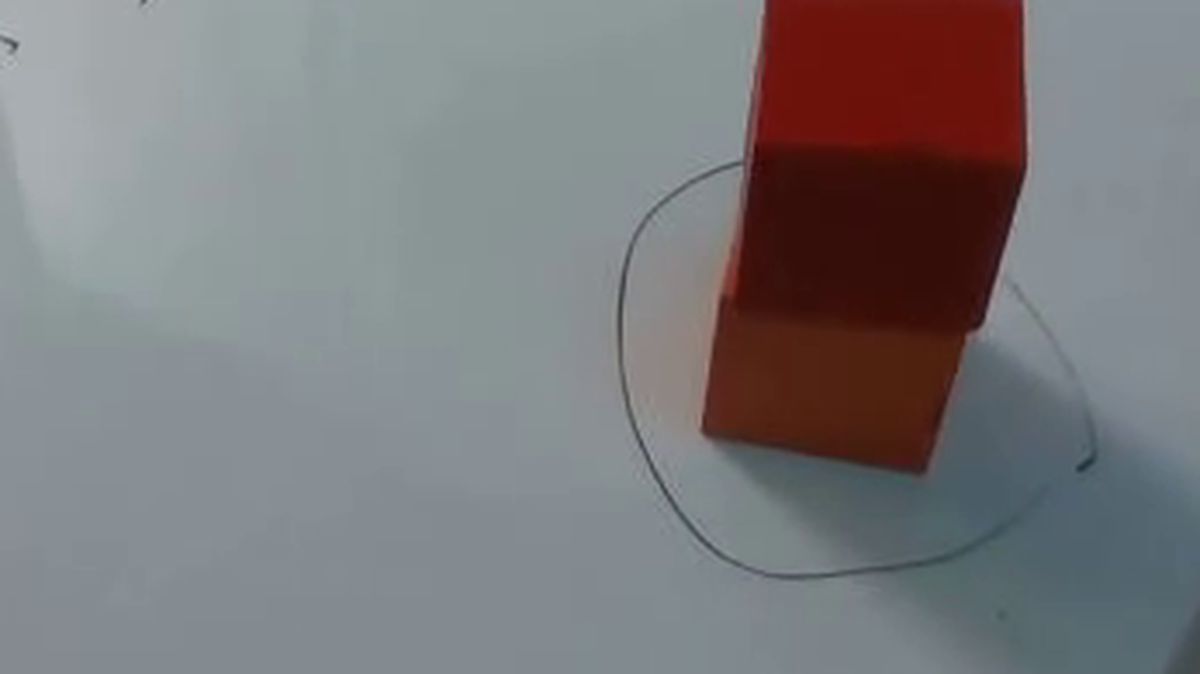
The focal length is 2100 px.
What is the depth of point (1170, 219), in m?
0.510
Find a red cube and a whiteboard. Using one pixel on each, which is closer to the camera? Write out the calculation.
Red cube: at (883, 171), depth ≈ 39.3 cm
Whiteboard: at (108, 409), depth ≈ 48.8 cm
Comparison: 39.3 < 48.8
Closer to the camera: red cube
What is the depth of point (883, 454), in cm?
46.0
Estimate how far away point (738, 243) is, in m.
0.420
